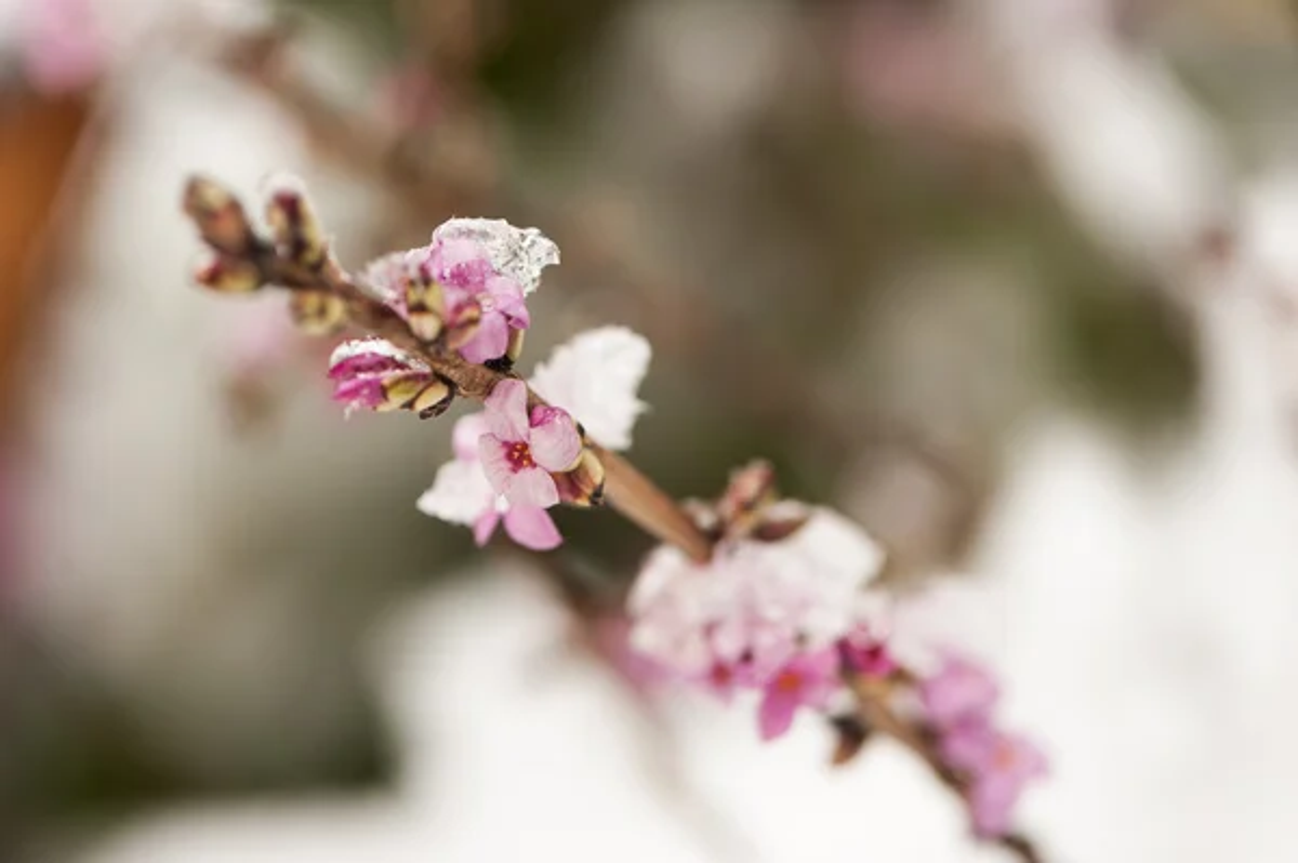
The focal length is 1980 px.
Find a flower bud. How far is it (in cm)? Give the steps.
Position in the image: (386, 379)
Endpoints: (329, 362), (451, 399)
Apparent size = sqrt((451 - 329)^2 + (399 - 362)^2) = 127 px
Real size: about 1.1 cm
Distance from the camera = focal length * real size / apparent size = 1980 * 1.1 / 127 = 17.1 cm
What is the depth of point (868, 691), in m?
0.213
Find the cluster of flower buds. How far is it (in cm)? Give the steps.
Position in the image: (267, 251)
Endpoints: (189, 184), (345, 314)
Apparent size = sqrt((345 - 189)^2 + (314 - 184)^2) = 203 px
Real size: about 1.7 cm
Distance from the camera = focal length * real size / apparent size = 1980 * 1.7 / 203 = 16.6 cm
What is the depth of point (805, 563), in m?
0.208
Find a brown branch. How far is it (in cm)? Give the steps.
Position in the image: (481, 386)
Endpoints: (252, 247), (710, 546)
Apparent size = sqrt((710 - 252)^2 + (546 - 247)^2) = 547 px
Real size: about 5.2 cm
Distance from the camera = focal length * real size / apparent size = 1980 * 5.2 / 547 = 18.8 cm
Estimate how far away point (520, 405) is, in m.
0.173
